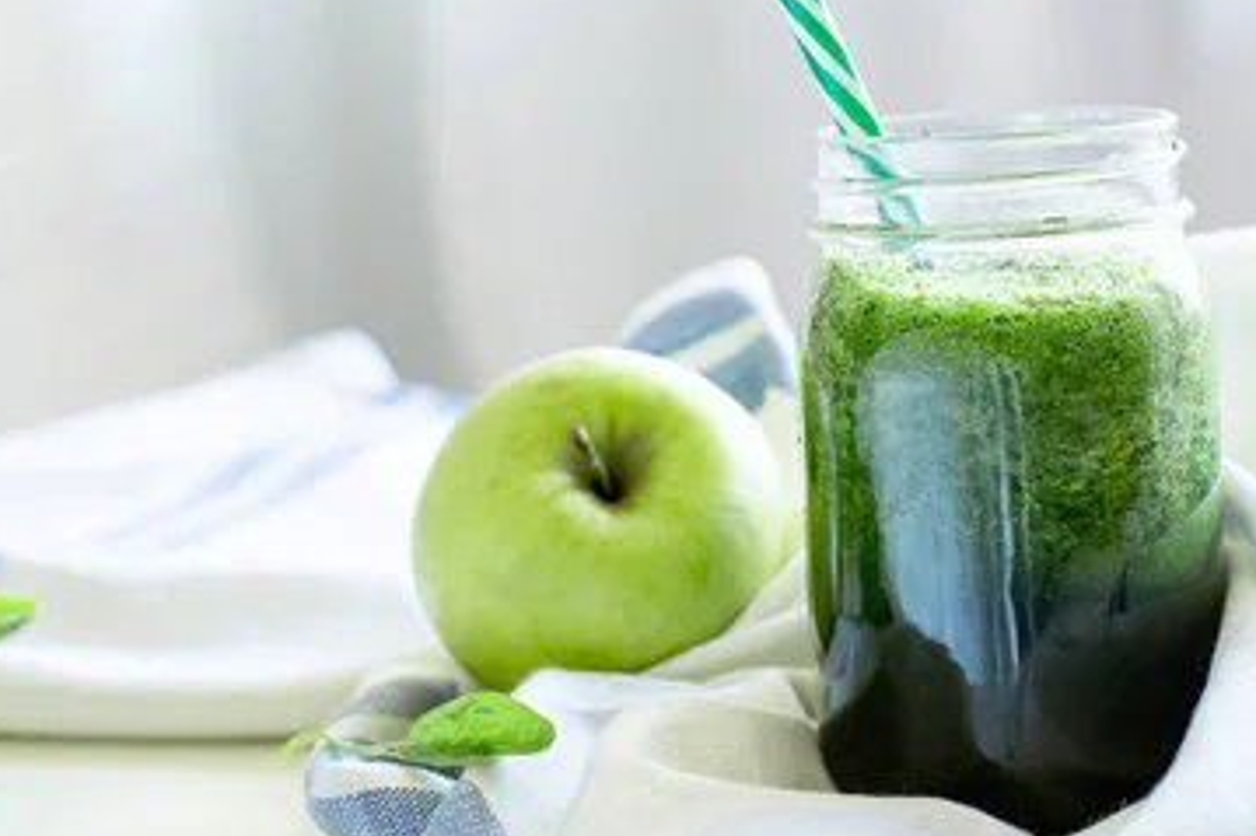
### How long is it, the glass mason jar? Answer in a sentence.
The actual length of the glass mason jar is close to 12.5 cm.

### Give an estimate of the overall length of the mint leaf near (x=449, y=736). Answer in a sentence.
In real life, the mint leaf near (x=449, y=736) is about 4.9 cm long.

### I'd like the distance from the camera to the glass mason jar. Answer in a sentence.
The photo places the glass mason jar at a depth of 60.5 cm.

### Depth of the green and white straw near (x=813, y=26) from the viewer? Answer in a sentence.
The green and white straw near (x=813, y=26) has a depth from the camera of 65.3 cm.

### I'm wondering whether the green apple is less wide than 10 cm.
Yes

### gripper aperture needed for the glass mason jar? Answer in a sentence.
The width of the glass mason jar is 7.2 cm.

